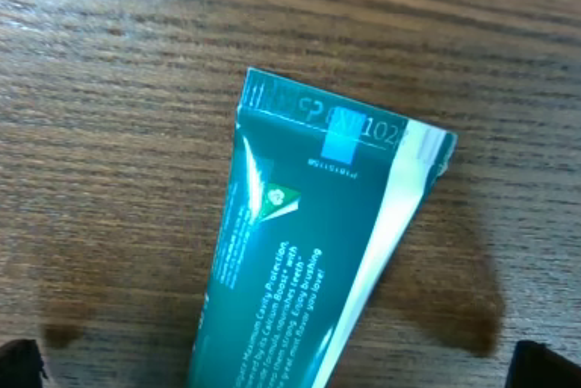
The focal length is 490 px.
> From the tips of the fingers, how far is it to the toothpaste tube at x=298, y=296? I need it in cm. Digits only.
2.4
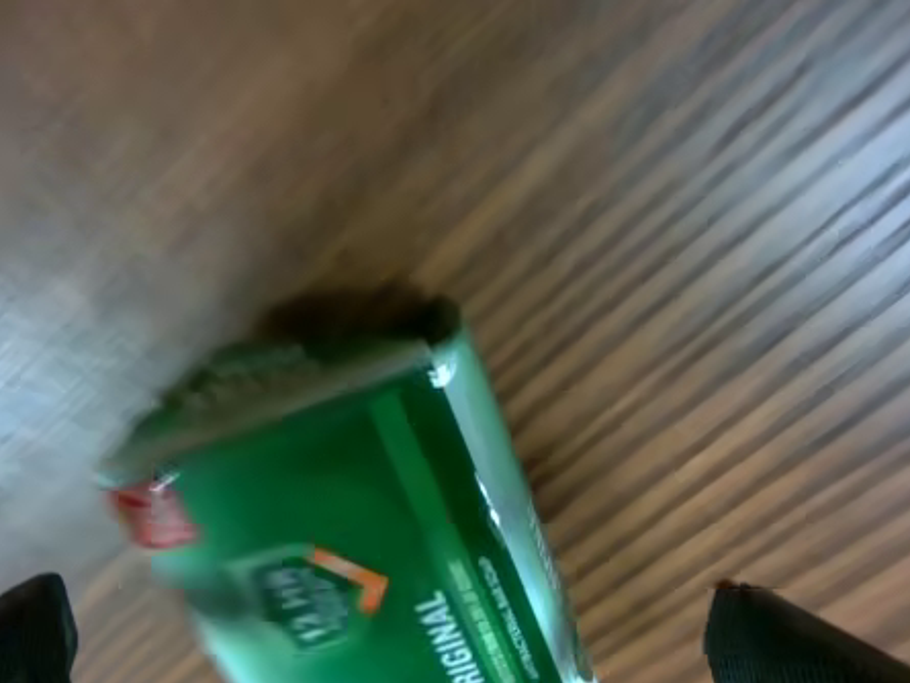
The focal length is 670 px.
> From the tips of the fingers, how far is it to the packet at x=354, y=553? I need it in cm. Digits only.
1.2
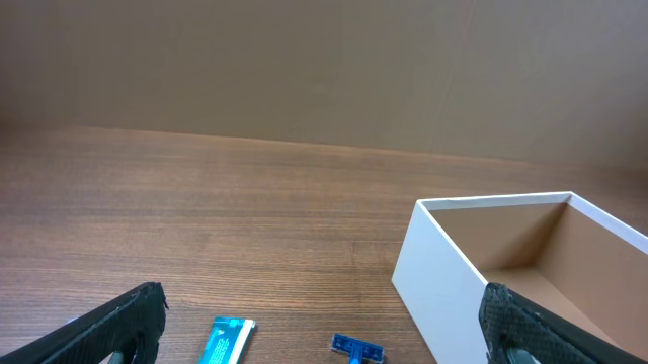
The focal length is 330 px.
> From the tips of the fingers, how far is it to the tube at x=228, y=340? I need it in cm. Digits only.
19.1
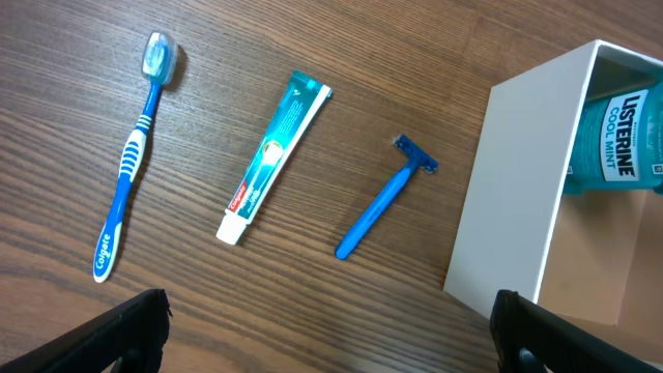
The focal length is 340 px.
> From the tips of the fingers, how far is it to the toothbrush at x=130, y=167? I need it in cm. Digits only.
21.1
